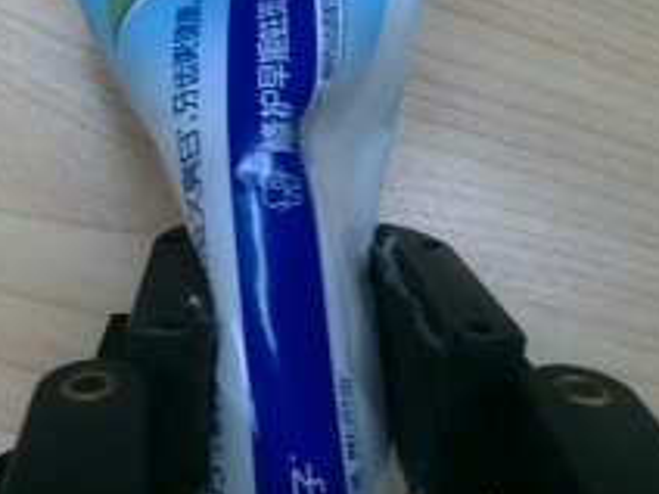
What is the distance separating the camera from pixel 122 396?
0.220ft

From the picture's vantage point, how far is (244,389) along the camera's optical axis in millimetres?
76

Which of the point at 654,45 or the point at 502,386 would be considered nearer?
the point at 502,386

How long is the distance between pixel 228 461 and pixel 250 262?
0.023 m

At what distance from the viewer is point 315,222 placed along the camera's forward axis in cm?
8.0

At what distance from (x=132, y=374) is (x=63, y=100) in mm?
64

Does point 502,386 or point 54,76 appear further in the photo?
point 54,76

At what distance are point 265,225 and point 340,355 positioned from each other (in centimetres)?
1.7

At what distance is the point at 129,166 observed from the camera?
114mm

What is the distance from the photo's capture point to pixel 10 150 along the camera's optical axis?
0.110 meters

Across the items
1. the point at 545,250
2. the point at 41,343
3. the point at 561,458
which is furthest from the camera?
the point at 545,250

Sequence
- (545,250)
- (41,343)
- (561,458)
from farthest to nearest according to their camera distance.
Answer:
(545,250), (41,343), (561,458)

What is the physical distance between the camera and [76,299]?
0.354 feet

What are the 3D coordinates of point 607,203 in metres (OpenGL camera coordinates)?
(0.051, 0.008, -0.134)

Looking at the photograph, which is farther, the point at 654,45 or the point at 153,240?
the point at 654,45

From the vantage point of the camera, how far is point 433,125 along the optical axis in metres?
0.129

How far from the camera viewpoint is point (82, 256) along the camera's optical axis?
109mm

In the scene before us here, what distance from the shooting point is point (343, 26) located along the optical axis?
82mm

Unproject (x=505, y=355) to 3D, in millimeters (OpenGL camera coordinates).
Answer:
(18, -12, -74)

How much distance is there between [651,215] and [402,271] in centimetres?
7.0

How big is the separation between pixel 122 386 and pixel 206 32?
4.3cm

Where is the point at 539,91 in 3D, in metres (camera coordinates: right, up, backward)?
(0.039, 0.030, -0.136)
